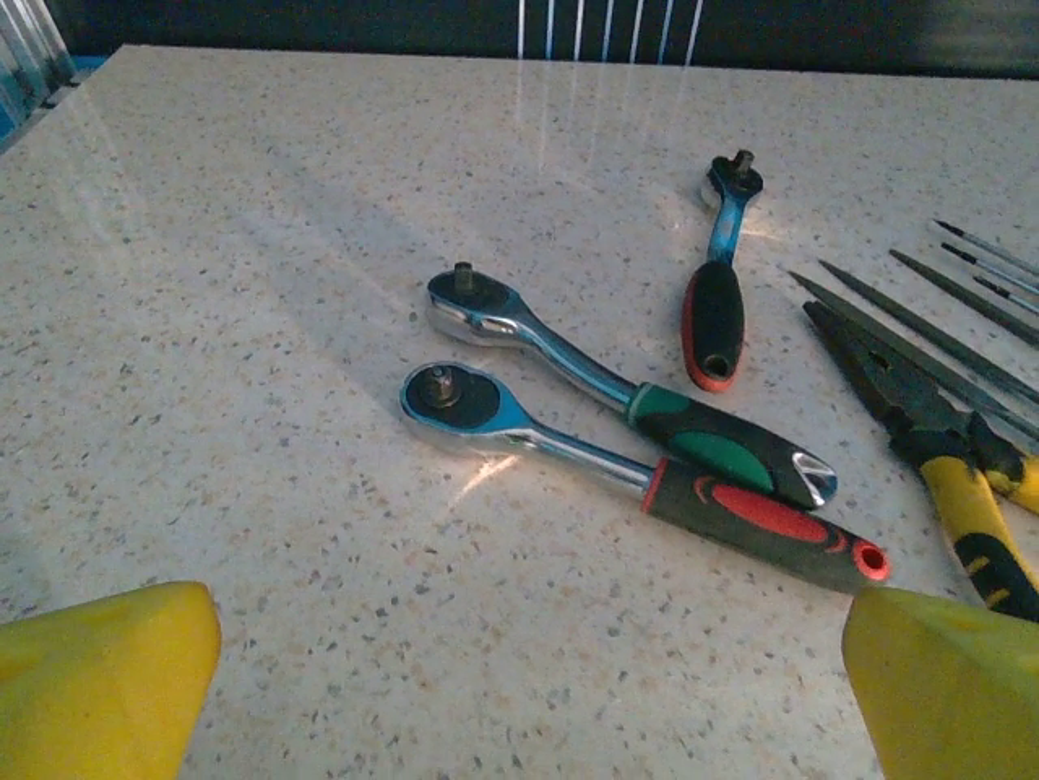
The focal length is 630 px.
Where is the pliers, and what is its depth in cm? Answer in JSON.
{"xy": [965, 462], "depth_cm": 18.9}
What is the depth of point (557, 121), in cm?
35.3
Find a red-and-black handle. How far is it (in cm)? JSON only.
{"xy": [687, 496], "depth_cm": 17.7}
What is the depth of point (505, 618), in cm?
17.0
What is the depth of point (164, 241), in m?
0.273
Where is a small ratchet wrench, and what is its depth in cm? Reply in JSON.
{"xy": [456, 407], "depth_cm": 19.9}
